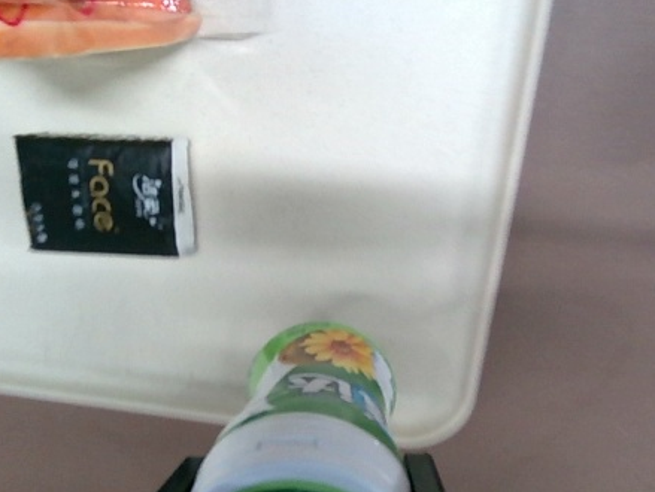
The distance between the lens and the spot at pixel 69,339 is 12.4 inches.
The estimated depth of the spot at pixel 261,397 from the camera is 5.9 inches.
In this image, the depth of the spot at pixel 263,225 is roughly 11.3 inches.
